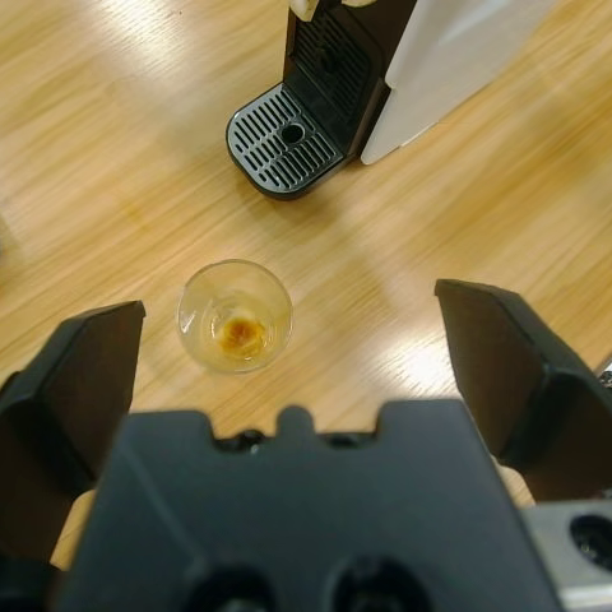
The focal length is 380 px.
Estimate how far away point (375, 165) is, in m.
0.345
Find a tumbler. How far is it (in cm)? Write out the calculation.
Pixel: (235, 315)
Opposite edges: (177, 316), (292, 316)
Apparent span = 292 − 177 = 115 px
Actual span ≈ 9.4 cm
Depth = focal length × actual span ÷ apparent span = 380 × 9.4 ÷ 115 = 31.1 cm
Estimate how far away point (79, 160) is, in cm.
31.8
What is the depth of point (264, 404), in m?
0.307
